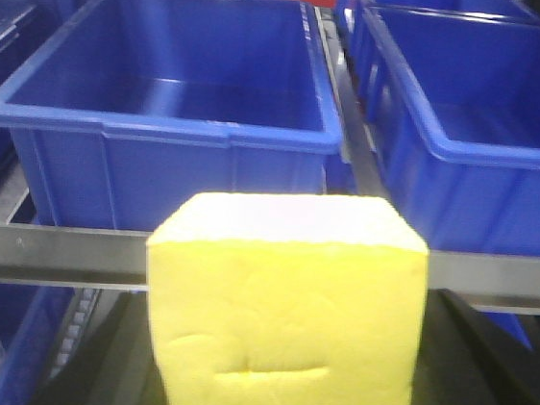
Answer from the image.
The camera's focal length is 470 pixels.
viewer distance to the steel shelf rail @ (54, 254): 60.7 cm.
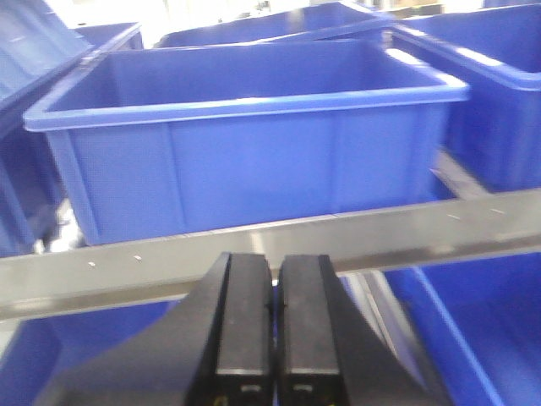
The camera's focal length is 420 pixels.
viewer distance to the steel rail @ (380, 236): 53.0 cm.
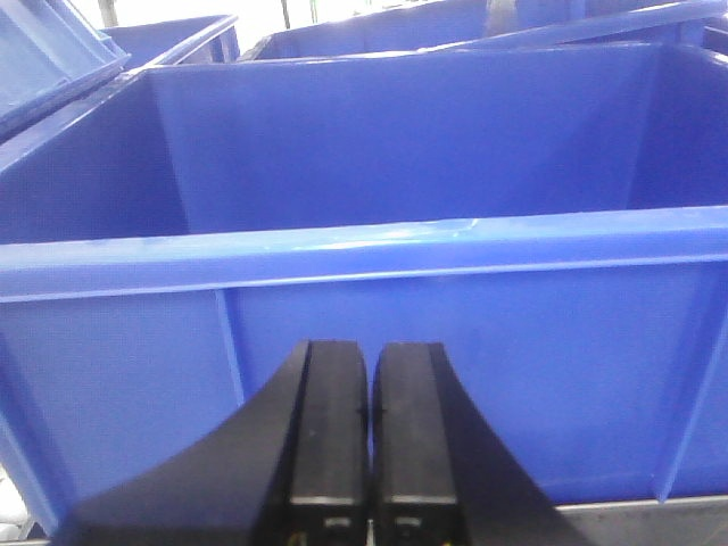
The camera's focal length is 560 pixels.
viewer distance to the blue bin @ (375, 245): 19.4 cm.
